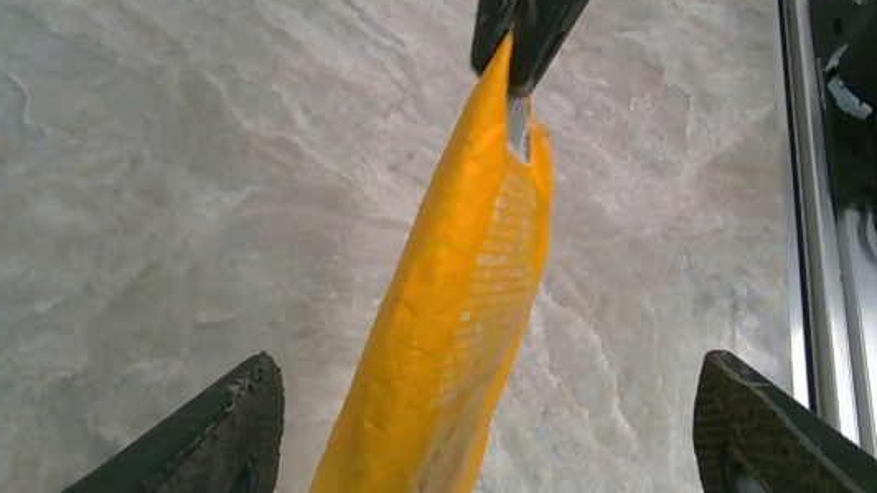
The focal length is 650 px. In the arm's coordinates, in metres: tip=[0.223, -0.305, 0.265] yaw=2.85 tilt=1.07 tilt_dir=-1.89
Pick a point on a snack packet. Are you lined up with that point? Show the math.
Snack packet: pixel (450, 327)
Spot straight below the gripper: (483, 421)
Offset right in the picture ≈ -0.007 m
Offset up in the picture ≈ 0.008 m
Picture right, in the arm's axes = (cos(yaw), sin(yaw)) = (cos(2.85), sin(2.85)) = (-0.958, 0.287)
Picture up, in the arm's axes = (-sin(yaw), cos(yaw)) = (-0.287, -0.958)
Move = offset right × picture right + offset up × picture up = -0.007 × (-0.958, 0.287) + 0.008 × (-0.287, -0.958) = (0.004, -0.010) m
Goal = tip + move = (0.223, -0.305) + (0.004, -0.010) = (0.227, -0.315) m
Distance to move = √(0.004² + (-0.010)²) = 0.011 m
Lined up (within 0.02 m)? 0.011 < 0.02, so yes
